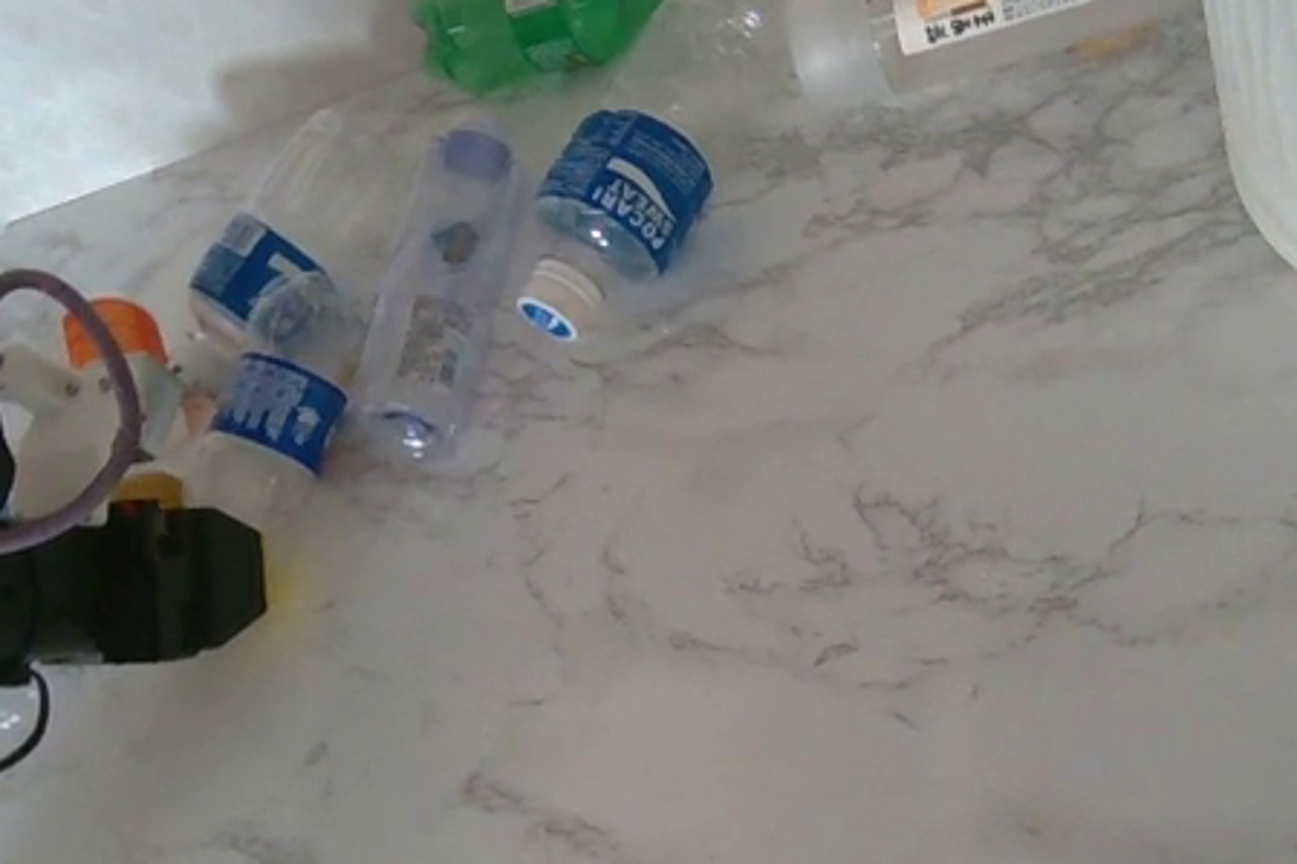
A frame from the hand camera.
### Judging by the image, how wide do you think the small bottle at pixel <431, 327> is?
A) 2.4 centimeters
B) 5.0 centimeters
B)

